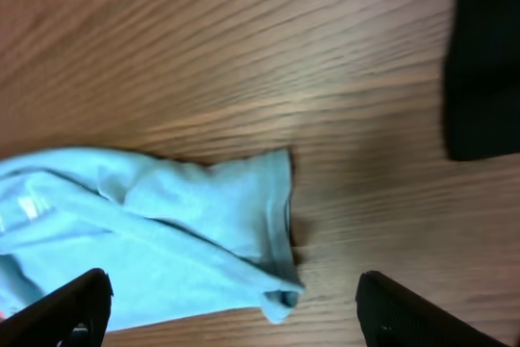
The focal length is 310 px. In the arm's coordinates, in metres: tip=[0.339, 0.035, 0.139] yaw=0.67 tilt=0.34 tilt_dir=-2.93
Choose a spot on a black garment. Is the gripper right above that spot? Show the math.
Black garment: pixel (493, 83)
Going straight down, the gripper lands at: (295, 166)
Error right in the image ≈ 0.110 m
Error up in the image ≈ 0.060 m
Image right, in the arm's axes = (cos(yaw), sin(yaw)) = (cos(0.67), sin(0.67)) = (0.784, 0.621)
Image up, in the arm's axes = (-sin(yaw), cos(yaw)) = (-0.621, 0.784)
Move = error right * image right + error up * image up = 0.110 * (0.784, 0.621) + 0.060 * (-0.621, 0.784) = (0.049, 0.115) m
New position = tip + move = (0.339, 0.035) + (0.049, 0.115) = (0.388, 0.150) m
Distance to move = sqrt(0.049^2 + 0.115^2) = 0.125 m
Lined up (within 0.02 m)? 0.125 >= 0.02, so no
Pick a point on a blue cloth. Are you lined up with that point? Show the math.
Blue cloth: pixel (59, 212)
Going straight down, the gripper lands at: (295, 166)
Error right in the image ≈ -0.225 m
Error up in the image ≈ -0.063 m
Image right, in the arm's axes = (cos(yaw), sin(yaw)) = (cos(0.67), sin(0.67)) = (0.784, 0.621)
Image up, in the arm's axes = (-sin(yaw), cos(yaw)) = (-0.621, 0.784)
Move = error right * image right + error up * image up = -0.225 * (0.784, 0.621) + (-0.063) * (-0.621, 0.784) = (-0.137, -0.189) m
New position = tip + move = (0.339, 0.035) + (-0.137, -0.189) = (0.202, -0.154) m
Distance to move = sqrt((-0.137)^2 + (-0.189)^2) = 0.233 m
Lined up (within 0.02 m)? 0.233 >= 0.02, so no
